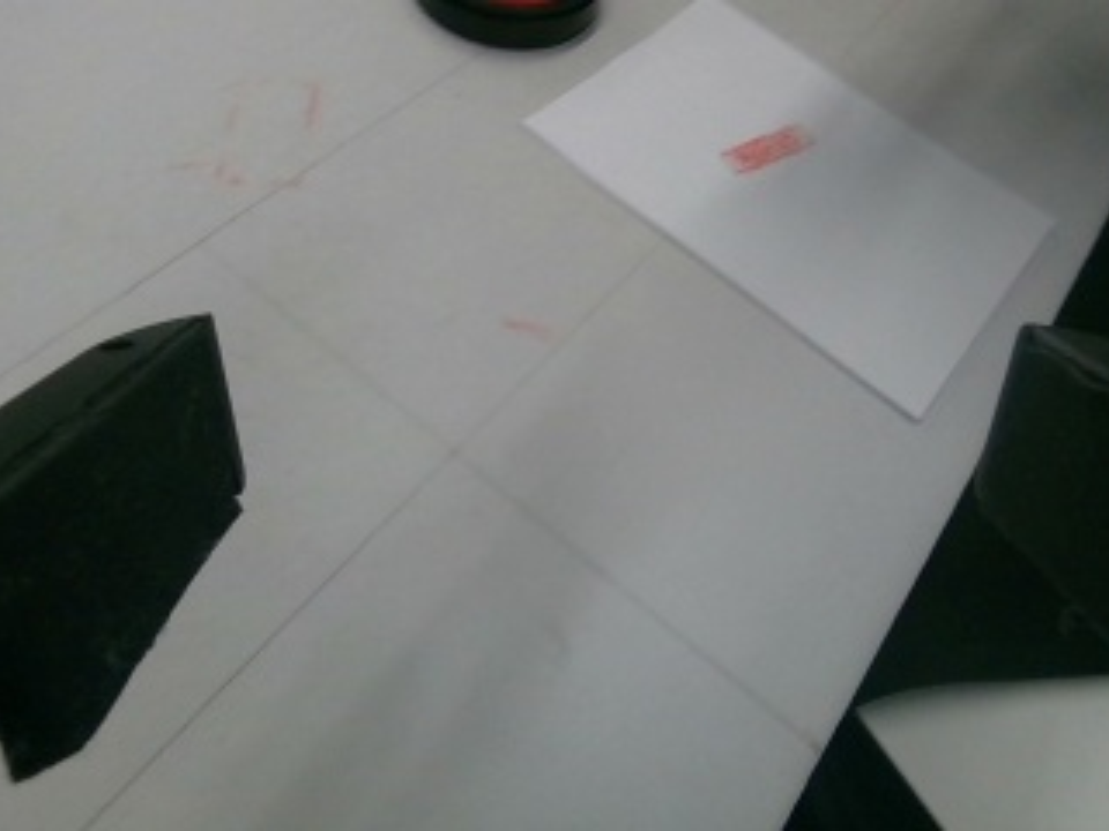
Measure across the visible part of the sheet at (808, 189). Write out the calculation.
Physical span ≈ 14.8 cm
Opposite edges: (625, 52), (983, 320)
Span in the image = √((983 − 625)² + (320 − 52)²) = 447 px
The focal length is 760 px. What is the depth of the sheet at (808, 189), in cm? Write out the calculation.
Depth = focal length × physical span ÷ span in the image = 760 × 14.8 ÷ 447 = 25.2 cm
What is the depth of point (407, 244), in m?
0.212
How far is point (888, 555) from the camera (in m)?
0.189
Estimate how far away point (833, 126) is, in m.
0.260
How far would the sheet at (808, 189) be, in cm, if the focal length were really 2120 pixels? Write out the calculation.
Depth = focal length × physical span ÷ span in the image = 2120 × 14.8 ÷ 447 = 70.2 cm
